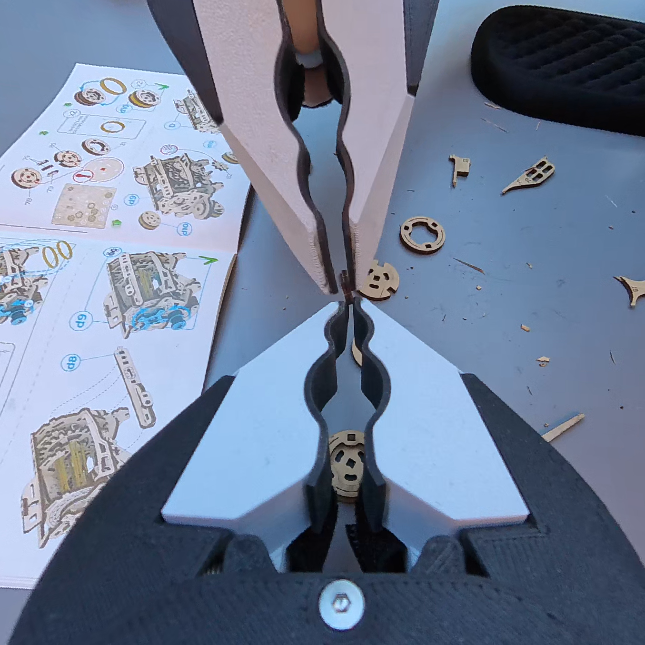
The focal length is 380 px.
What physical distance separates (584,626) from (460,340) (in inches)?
5.78

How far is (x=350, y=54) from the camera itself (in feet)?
0.397

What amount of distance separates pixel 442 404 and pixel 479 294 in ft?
0.435

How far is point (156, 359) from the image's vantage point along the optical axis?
180 millimetres

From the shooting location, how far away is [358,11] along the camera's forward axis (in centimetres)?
11.9

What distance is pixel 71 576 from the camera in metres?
0.059

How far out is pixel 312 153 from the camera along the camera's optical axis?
25.1 cm

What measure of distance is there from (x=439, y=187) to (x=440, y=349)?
0.113m

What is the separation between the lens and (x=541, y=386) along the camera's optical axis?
0.173 m

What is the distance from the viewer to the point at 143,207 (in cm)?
22.2

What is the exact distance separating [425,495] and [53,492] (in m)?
0.155

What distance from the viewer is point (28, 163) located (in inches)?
9.34

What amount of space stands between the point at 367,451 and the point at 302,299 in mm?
130

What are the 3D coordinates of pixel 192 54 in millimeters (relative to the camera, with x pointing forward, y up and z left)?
(124, 81, 38)

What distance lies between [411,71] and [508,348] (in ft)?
0.420

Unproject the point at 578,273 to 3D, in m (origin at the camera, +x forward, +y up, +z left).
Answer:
(0.205, 0.027, -0.145)

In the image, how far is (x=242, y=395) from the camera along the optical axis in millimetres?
91

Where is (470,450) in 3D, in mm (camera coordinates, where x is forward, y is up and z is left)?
(72, -26, -30)
